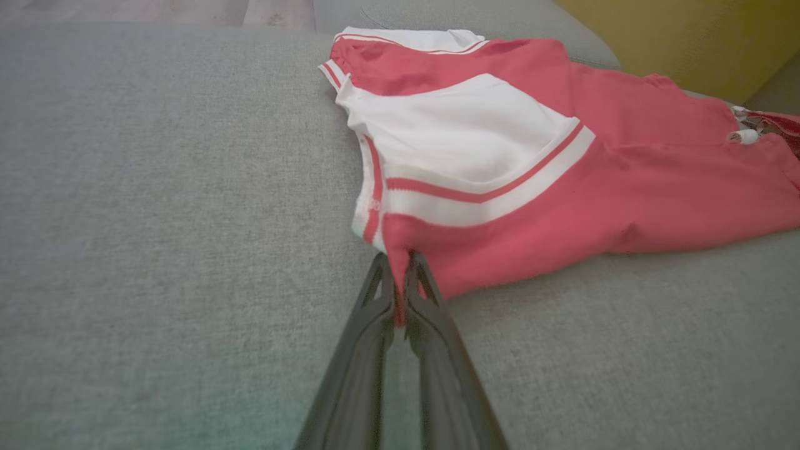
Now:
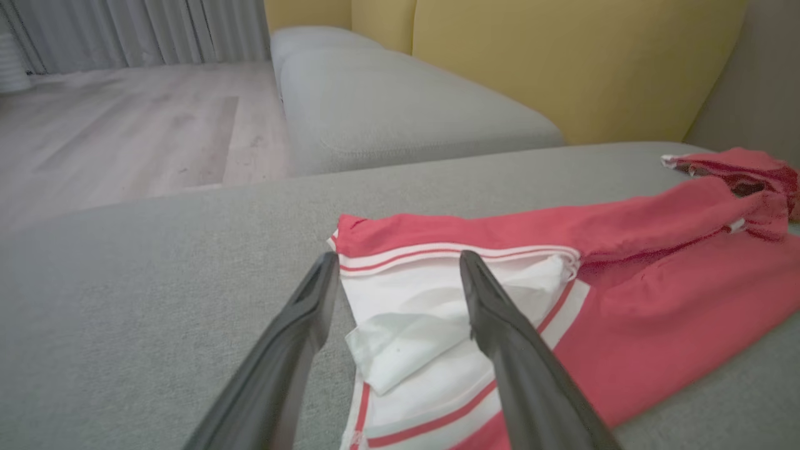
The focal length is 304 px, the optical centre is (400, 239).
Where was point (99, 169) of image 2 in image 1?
[97, 18]
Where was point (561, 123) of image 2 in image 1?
[624, 58]
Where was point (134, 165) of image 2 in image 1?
[136, 20]
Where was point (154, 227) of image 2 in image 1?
[184, 42]
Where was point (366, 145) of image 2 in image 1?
[416, 25]
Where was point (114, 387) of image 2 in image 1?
[146, 179]
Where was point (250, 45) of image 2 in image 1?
out of view
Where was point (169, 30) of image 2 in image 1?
out of view
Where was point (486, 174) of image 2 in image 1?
hidden
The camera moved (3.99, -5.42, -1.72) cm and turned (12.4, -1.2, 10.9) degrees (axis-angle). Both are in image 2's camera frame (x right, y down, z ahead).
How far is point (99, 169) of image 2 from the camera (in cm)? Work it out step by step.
Same point in image 1: (97, 18)
Lens distortion: too large to triangulate
Depth by eye ≈ 107.5 cm
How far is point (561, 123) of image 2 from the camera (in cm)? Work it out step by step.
Same point in image 1: (624, 58)
Lens distortion: too large to triangulate
Depth by eye ≈ 69.4 cm
